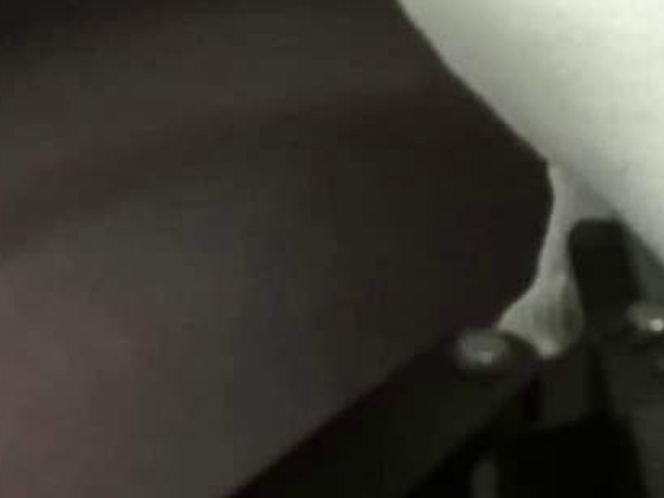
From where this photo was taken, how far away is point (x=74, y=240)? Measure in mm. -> 177
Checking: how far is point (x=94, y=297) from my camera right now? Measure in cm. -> 17.8
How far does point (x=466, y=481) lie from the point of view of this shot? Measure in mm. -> 109
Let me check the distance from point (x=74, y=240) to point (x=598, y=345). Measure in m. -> 0.083
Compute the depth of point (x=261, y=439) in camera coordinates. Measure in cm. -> 17.7
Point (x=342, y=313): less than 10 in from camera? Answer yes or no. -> Yes
